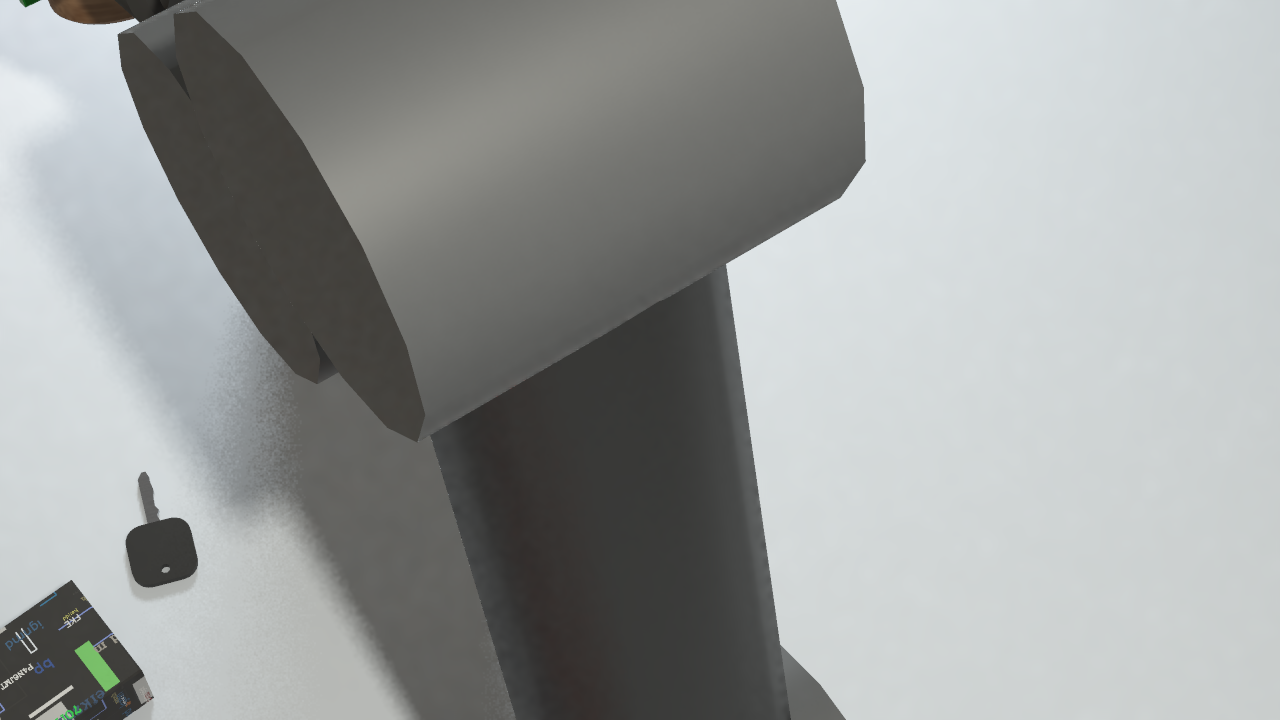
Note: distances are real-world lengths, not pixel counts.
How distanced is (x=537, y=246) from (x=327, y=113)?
0.170 ft

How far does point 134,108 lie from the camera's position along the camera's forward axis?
1.12 metres

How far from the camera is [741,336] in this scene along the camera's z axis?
3.526 ft

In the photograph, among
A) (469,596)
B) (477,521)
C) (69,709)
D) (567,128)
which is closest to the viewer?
(567,128)

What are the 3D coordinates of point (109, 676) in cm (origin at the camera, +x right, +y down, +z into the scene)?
(-20.9, 12.5, 95.9)

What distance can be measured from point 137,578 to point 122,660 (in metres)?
0.06

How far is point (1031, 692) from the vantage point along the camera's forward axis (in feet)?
3.29

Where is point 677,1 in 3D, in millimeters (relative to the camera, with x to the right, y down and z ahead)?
(8, -75, 510)

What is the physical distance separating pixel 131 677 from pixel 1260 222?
540 mm

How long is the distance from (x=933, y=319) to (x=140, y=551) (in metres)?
0.36

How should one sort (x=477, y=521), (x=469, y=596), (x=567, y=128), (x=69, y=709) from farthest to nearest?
(x=469, y=596) > (x=69, y=709) > (x=477, y=521) > (x=567, y=128)

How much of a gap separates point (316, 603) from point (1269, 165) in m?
0.48

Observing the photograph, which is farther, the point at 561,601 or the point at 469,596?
the point at 469,596

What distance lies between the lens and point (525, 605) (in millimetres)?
642

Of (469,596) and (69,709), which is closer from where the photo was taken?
(69,709)

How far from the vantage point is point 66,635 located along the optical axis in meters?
0.97

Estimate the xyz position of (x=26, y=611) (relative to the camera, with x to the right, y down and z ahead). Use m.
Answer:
(-0.245, 0.100, 0.971)

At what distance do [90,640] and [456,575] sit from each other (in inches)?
6.00

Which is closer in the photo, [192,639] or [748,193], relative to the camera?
[748,193]

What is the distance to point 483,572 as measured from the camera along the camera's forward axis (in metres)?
0.65

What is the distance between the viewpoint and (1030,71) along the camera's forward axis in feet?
3.75

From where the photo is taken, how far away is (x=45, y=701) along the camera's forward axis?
0.95 meters

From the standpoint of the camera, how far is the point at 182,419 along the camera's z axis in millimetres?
1048
